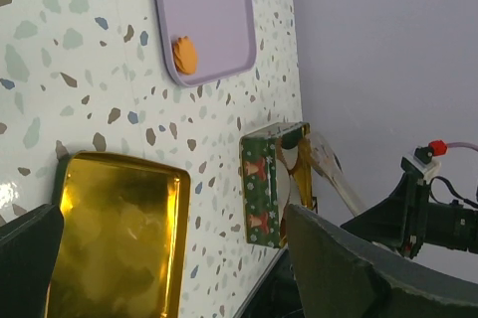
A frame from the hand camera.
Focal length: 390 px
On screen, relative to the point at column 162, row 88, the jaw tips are lower.
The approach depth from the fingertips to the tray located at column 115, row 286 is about 62 millimetres.
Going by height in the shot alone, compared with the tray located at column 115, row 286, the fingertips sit higher.
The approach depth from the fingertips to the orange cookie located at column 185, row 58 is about 268 millimetres.
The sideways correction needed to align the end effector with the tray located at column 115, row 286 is 64 millimetres to the left.
